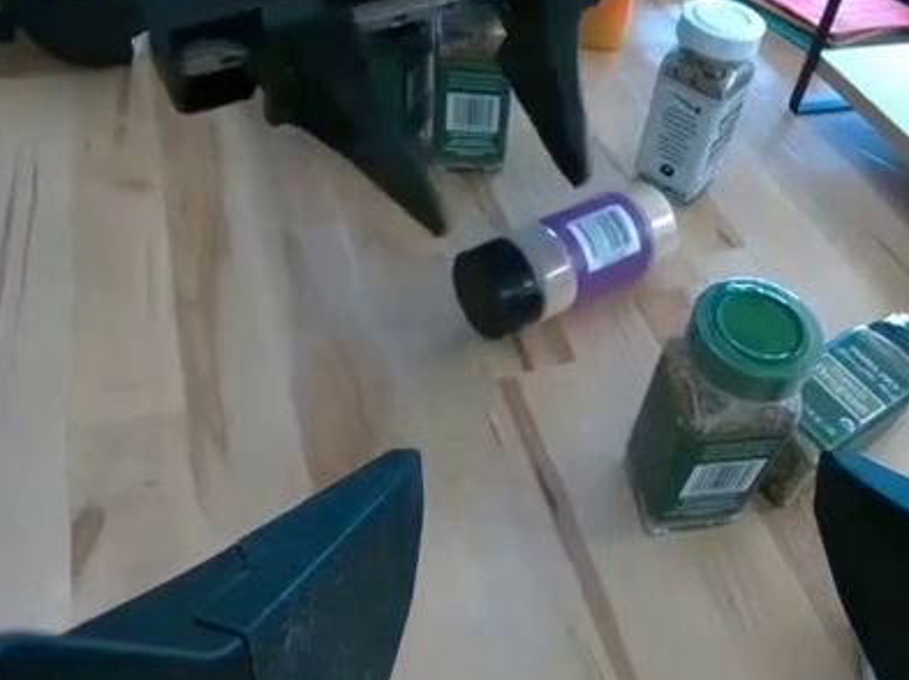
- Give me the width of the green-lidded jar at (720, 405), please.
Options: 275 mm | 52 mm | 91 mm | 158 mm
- 52 mm
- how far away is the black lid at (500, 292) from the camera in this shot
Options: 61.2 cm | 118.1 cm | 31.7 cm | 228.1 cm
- 31.7 cm
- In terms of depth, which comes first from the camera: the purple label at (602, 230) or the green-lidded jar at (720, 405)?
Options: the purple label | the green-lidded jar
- the green-lidded jar
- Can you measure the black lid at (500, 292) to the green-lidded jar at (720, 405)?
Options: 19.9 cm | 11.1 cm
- 11.1 cm
